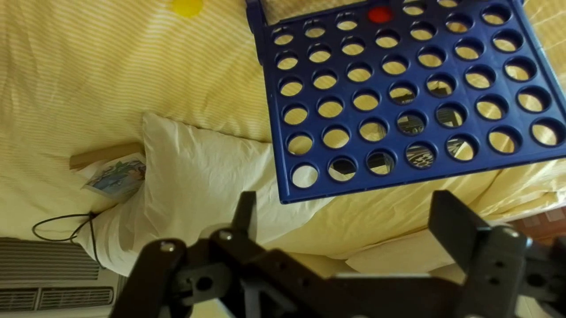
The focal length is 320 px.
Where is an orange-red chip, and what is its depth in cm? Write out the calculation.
Pixel: (380, 14)
Opposite edges: (368, 14), (392, 14)
Size in pixels = 392 - 368 = 24 px
Real size ≈ 2.4 cm
Depth = focal length · real size / size in pixels = 320 · 2.4 / 24 = 32.0 cm
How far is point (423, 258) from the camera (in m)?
1.51
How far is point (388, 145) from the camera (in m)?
0.29
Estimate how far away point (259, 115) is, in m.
0.58
